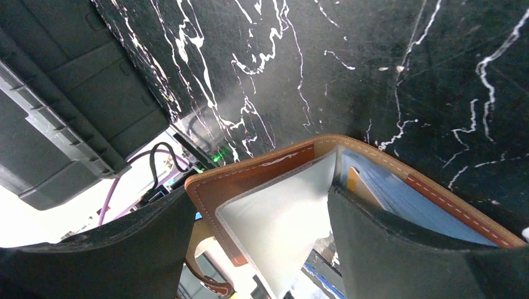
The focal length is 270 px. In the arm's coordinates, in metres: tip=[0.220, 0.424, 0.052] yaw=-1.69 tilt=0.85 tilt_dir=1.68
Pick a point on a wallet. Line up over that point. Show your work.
Wallet: at (259, 197)
Where the gripper would land: (261, 186)
Error right in the picture: about 0.010 m
Error up in the picture: about 0.022 m, ignoring height (the point only appears below the landing spot because of the viewpoint)
Picture right, in the arm's axes = (cos(yaw), sin(yaw)) = (cos(-1.69), sin(-1.69)) = (-0.119, -0.993)
Picture up, in the arm's axes = (-sin(yaw), cos(yaw)) = (0.993, -0.119)
Move = error right * picture right + error up * picture up = 0.010 * (-0.119, -0.993) + 0.022 * (0.993, -0.119) = (0.021, -0.013) m
Target = tip + move = (0.220, 0.424) + (0.021, -0.013) = (0.241, 0.411) m
Distance to move = sqrt(0.021^2 + (-0.013)^2) = 0.025 m
Lined up to begin with (within 0.02 m)? 0.025 >= 0.02, so no
